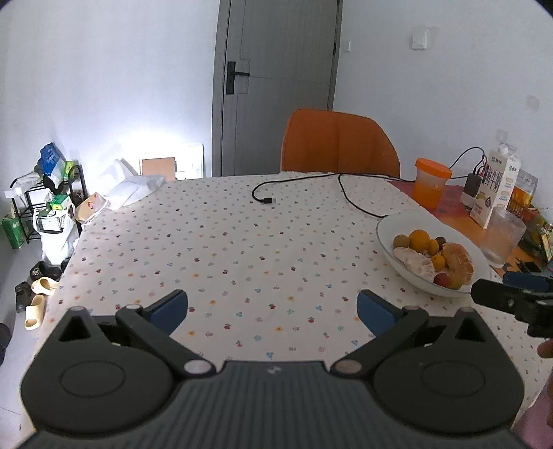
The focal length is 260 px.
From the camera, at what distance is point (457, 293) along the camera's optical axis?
0.252 meters

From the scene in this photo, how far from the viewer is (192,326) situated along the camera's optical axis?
0.239 m

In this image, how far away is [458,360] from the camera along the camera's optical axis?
51mm

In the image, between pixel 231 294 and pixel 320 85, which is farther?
pixel 320 85

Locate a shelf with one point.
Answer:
[38, 204]

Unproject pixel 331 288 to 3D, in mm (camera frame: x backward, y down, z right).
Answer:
(-305, 71, 71)

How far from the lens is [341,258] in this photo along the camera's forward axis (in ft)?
1.179

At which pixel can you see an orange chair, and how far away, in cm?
(340, 145), 88.1 cm

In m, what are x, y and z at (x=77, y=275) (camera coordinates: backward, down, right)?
(-0.269, 0.061, -0.265)

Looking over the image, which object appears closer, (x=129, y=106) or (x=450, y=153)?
(x=450, y=153)

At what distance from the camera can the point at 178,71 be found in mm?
1345

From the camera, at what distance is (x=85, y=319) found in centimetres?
7.0

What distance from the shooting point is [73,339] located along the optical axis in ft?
0.212

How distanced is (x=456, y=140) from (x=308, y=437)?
1.177 meters

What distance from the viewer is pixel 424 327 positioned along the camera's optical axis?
0.077m

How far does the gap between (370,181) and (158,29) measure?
160.2cm

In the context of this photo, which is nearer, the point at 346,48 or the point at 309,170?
the point at 309,170

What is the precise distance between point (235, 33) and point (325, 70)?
698 millimetres

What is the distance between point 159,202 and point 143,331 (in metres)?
0.440

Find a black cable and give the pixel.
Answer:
(342, 192)
